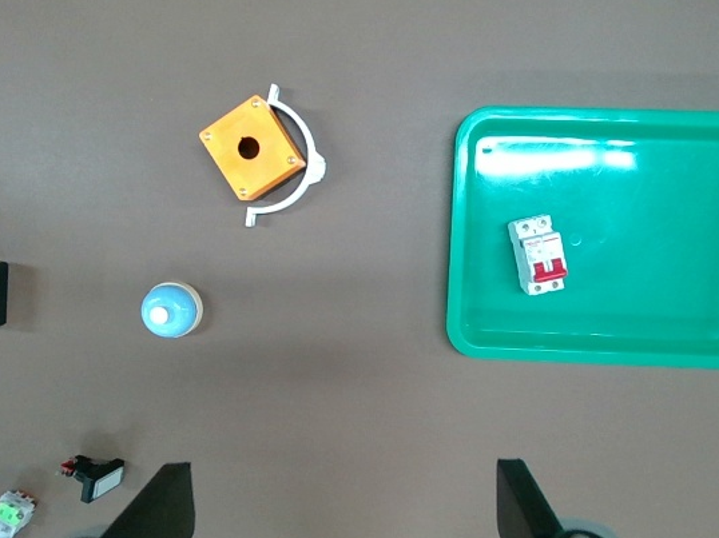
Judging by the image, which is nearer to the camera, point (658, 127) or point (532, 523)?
point (532, 523)

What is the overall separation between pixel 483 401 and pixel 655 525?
0.839ft

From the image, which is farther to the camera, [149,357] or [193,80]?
[149,357]

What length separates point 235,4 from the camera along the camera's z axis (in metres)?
0.56

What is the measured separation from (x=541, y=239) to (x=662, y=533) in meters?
0.40

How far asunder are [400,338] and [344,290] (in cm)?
8.4

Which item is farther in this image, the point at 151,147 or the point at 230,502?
the point at 230,502

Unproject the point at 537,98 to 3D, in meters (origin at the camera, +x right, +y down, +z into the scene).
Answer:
(0.188, -0.180, 0.540)

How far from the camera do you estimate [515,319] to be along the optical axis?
570 millimetres

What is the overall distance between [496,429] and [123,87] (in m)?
0.57

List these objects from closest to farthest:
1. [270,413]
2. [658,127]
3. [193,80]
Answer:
[658,127], [193,80], [270,413]

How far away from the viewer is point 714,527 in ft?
1.90

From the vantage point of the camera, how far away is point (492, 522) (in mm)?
602

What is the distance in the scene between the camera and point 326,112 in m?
0.56

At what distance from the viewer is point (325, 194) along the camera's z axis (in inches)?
22.56

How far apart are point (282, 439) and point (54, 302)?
31.4cm

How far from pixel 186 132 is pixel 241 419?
33.5 cm

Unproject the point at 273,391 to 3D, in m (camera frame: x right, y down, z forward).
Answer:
(-0.101, 0.144, 0.606)

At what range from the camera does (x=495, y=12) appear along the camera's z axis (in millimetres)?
533

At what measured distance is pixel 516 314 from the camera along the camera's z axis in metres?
0.57

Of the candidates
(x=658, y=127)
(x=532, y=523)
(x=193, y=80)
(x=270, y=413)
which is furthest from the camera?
(x=270, y=413)

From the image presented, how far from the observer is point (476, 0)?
53.3cm

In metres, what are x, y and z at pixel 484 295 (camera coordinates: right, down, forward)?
(0.139, 0.030, 0.569)
